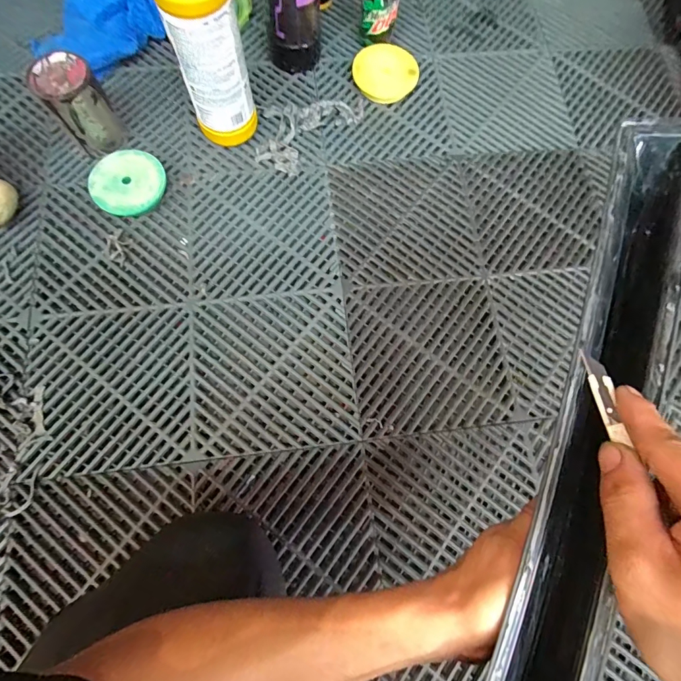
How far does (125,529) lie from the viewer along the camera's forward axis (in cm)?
45.0

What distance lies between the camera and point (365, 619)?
0.832ft

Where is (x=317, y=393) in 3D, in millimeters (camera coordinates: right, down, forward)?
(-28, 66, 502)

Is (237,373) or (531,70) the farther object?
(531,70)

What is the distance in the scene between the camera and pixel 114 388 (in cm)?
49.0

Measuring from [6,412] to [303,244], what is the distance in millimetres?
413

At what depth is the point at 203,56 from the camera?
45.0 cm

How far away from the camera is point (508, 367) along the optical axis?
517mm

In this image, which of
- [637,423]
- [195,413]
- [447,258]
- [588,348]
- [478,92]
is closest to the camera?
[637,423]

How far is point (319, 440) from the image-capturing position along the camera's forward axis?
0.481 meters

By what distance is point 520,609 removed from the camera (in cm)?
22.7

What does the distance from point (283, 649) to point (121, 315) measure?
1.389 feet

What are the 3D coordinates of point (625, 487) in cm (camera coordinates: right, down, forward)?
(14.0, 7.2, 19.7)

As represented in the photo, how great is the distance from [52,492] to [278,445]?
0.260m

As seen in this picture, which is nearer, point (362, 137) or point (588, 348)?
point (588, 348)

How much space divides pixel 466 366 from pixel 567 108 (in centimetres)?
47.1

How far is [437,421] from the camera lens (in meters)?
0.495

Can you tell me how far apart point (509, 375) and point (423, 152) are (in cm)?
35.3

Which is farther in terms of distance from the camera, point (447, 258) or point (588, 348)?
point (447, 258)

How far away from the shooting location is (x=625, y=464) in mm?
205

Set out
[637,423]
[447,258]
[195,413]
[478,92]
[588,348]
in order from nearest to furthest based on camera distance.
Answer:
[637,423] → [588,348] → [195,413] → [447,258] → [478,92]

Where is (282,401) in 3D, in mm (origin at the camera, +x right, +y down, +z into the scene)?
(-73, 76, 498)

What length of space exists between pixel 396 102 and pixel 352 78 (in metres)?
0.077
